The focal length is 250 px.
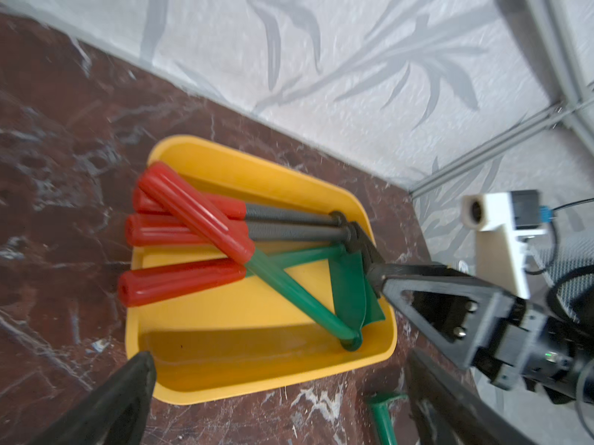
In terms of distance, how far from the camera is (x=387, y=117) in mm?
593

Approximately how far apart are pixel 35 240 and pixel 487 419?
32.6 cm

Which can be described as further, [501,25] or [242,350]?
[501,25]

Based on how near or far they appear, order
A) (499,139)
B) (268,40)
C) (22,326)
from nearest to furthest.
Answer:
(22,326) → (268,40) → (499,139)

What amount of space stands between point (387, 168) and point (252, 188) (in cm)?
52.6

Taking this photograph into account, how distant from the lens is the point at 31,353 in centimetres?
18.7

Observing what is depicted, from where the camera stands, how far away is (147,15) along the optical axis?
1.124ft

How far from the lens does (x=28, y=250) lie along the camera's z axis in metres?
0.208

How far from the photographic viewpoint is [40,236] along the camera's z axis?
0.217 meters

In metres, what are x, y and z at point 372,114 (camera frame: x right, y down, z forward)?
(0.168, -0.230, 0.576)

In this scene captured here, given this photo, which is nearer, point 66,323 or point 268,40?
point 66,323

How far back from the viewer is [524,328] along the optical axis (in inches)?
7.66

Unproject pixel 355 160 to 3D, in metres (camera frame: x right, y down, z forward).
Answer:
(0.161, -0.163, 0.709)

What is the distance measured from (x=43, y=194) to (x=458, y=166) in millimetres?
922

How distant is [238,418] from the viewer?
0.268 m

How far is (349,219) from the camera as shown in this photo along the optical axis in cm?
46.8

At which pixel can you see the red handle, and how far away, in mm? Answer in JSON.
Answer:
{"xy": [194, 214], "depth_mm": 206}

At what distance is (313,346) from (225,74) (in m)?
0.444
